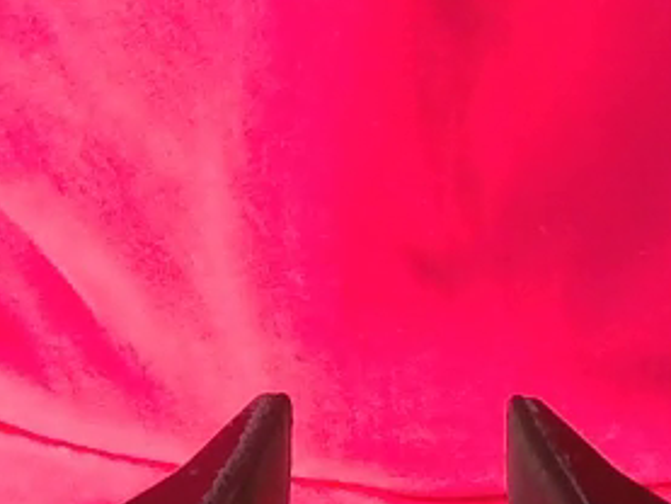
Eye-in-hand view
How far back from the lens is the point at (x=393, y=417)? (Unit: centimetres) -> 16.9 cm.
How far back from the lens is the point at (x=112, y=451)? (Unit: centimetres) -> 19.7 cm.
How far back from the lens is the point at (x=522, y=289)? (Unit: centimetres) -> 15.2 cm.
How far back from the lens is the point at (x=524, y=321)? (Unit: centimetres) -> 15.3 cm.
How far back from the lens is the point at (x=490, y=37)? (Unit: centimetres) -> 13.7 cm.
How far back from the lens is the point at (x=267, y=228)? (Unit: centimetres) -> 16.2 cm.
